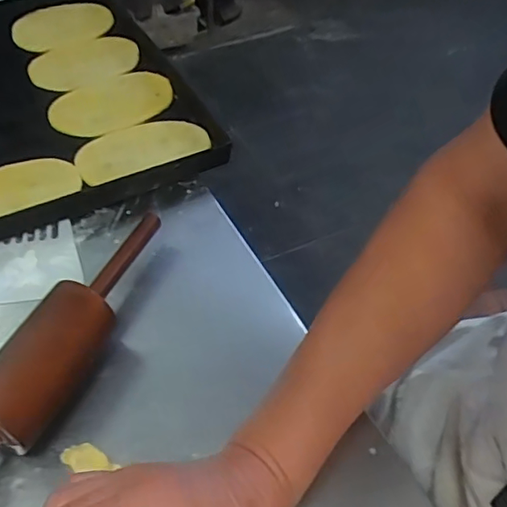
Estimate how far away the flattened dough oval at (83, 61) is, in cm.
68.2
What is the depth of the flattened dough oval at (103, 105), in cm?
62.8
